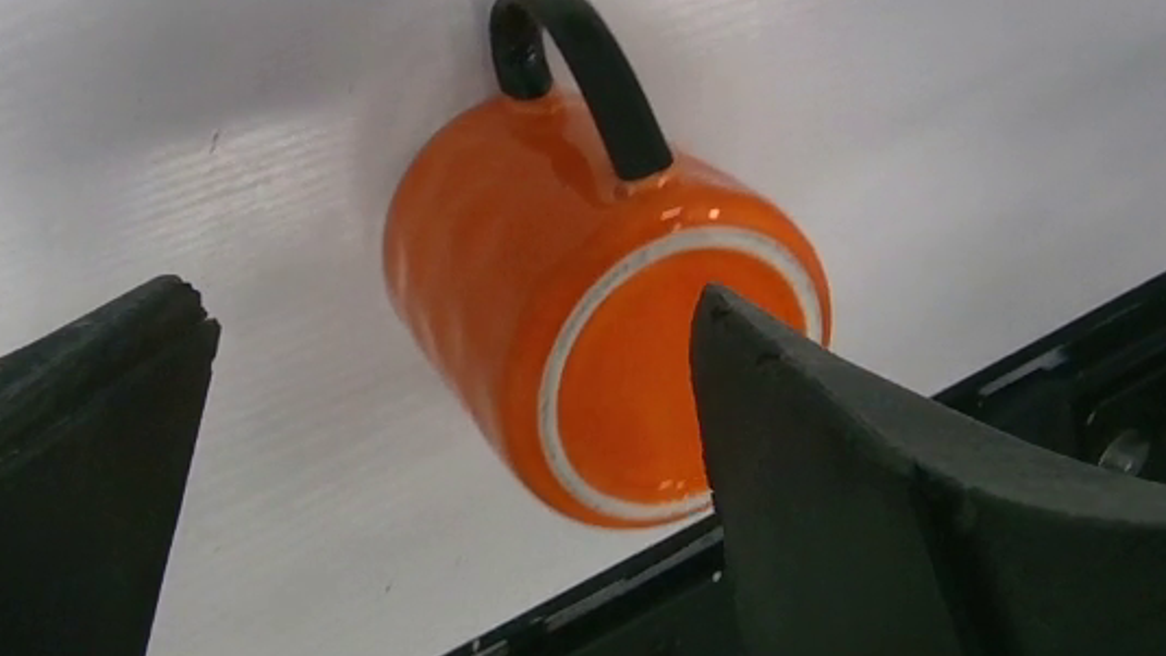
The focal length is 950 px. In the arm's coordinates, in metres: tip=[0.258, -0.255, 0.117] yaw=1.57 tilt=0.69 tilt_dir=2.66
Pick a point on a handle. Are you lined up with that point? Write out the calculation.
Handle: pixel (541, 5)
Spot straight below the gripper: (317, 144)
Error right in the picture ≈ 0.046 m
Error up in the picture ≈ 0.037 m
Picture right, in the arm's axes = (cos(yaw), sin(yaw)) = (cos(1.57), sin(1.57)) = (0.001, 1.000)
Picture up, in the arm's axes = (-sin(yaw), cos(yaw)) = (-1.000, 0.001)
Move = error right * picture right + error up * picture up = 0.046 * (0.001, 1.000) + 0.037 * (-1.000, 0.001) = (-0.037, 0.046) m
New position = tip + move = (0.258, -0.255) + (-0.037, 0.046) = (0.221, -0.209) m
Distance to move = sqrt((-0.037)^2 + 0.046^2) = 0.059 m
Lined up (within 0.02 m)? 0.059 >= 0.02, so no
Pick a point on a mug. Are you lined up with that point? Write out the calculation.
Mug: pixel (567, 229)
Spot straight below the gripper: (317, 144)
Error right in the picture ≈ 0.037 m
Error up in the picture ≈ -0.005 m
Picture right, in the arm's axes = (cos(yaw), sin(yaw)) = (cos(1.57), sin(1.57)) = (0.001, 1.000)
Picture up, in the arm's axes = (-sin(yaw), cos(yaw)) = (-1.000, 0.001)
Move = error right * picture right + error up * picture up = 0.037 * (0.001, 1.000) + (-0.005) * (-1.000, 0.001) = (0.005, 0.037) m
New position = tip + move = (0.258, -0.255) + (0.005, 0.037) = (0.263, -0.218) m
Distance to move = sqrt(0.005^2 + 0.037^2) = 0.037 m
Lined up (within 0.02 m)? 0.037 >= 0.02, so no
